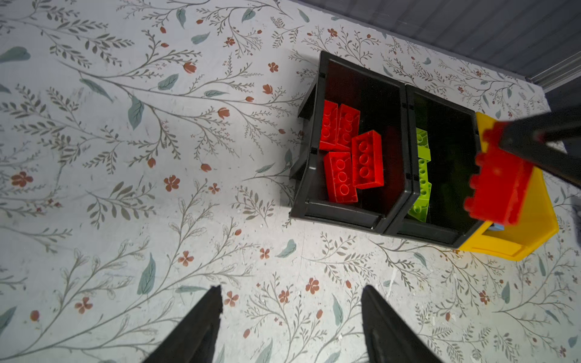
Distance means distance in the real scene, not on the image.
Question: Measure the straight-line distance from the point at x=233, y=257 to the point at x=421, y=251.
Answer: About 0.265 m apart.

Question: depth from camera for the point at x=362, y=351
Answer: Roughly 0.239 m from the viewpoint.

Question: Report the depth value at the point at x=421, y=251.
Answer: Its depth is about 0.297 m.

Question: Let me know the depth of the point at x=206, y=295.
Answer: Roughly 0.086 m.

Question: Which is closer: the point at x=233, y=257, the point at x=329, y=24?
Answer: That's the point at x=233, y=257.

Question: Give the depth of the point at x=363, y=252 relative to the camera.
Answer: The camera is 0.273 m from the point at x=363, y=252.

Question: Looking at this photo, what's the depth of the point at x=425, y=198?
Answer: Estimated at 0.274 m.

